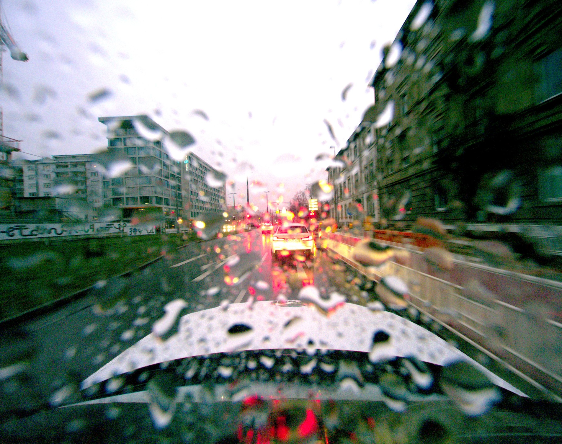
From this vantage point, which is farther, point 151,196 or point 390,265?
point 151,196

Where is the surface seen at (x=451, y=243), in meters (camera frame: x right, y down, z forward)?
(3.40, 0.45, 4.29)

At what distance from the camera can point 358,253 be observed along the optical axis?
19.0ft

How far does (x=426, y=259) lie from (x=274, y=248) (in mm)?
5618

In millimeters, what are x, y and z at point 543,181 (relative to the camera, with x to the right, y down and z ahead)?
(9644, -1459, 7843)

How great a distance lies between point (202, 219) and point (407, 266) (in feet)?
155

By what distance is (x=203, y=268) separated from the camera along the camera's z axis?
7155 mm

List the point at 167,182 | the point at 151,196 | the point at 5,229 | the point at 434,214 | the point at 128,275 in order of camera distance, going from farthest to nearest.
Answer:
the point at 167,182, the point at 151,196, the point at 5,229, the point at 434,214, the point at 128,275

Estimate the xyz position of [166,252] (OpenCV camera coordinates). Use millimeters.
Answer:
(-5941, 1546, 10533)

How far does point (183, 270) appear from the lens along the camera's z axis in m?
6.70

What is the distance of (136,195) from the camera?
215 ft

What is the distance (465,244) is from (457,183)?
9.48 metres

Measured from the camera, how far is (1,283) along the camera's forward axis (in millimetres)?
5806

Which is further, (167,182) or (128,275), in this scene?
(167,182)

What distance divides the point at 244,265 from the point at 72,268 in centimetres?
597

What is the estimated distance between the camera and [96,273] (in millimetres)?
6217

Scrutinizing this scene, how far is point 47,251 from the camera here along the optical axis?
53.2 feet

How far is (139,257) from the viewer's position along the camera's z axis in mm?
9064

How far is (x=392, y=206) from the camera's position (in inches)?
756

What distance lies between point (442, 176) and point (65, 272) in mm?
17886

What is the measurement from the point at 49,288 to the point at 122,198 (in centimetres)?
7644

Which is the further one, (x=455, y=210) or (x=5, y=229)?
(x=5, y=229)

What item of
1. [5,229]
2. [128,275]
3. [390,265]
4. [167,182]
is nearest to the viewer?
[390,265]
